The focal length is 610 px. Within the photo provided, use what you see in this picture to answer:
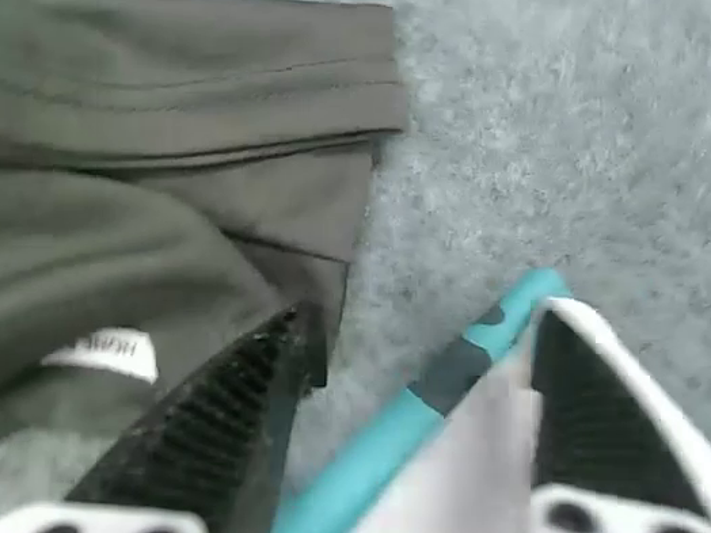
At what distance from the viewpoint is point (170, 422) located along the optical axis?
0.096 m

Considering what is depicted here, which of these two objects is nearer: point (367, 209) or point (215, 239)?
point (215, 239)

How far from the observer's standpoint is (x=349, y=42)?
6.21 inches

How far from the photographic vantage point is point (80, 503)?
7.9 cm

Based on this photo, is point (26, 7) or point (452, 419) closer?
point (26, 7)

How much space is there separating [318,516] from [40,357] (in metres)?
0.081

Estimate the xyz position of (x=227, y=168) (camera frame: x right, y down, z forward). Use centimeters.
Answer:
(-3.1, -2.4, 14.8)

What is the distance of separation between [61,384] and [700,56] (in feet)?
0.652

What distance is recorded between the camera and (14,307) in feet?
0.446

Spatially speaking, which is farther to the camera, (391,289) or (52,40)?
(391,289)

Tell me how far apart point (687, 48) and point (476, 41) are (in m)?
0.068

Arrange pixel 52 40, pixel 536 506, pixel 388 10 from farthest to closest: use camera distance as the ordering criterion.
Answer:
pixel 388 10
pixel 52 40
pixel 536 506

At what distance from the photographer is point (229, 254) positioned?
5.72 inches

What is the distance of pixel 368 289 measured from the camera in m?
0.173

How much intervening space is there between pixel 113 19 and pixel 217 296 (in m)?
0.066

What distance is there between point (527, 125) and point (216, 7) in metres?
0.090

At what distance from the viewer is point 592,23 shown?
173 millimetres

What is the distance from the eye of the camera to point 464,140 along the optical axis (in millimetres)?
171

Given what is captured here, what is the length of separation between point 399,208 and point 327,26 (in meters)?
0.052

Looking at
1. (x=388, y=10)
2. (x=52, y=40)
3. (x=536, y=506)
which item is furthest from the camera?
(x=388, y=10)

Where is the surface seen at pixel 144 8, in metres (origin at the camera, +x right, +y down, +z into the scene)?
(-0.047, -0.058, 0.137)

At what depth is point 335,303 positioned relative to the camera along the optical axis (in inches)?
6.08

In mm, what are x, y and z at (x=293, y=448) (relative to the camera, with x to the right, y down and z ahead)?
(-17, 51, 177)
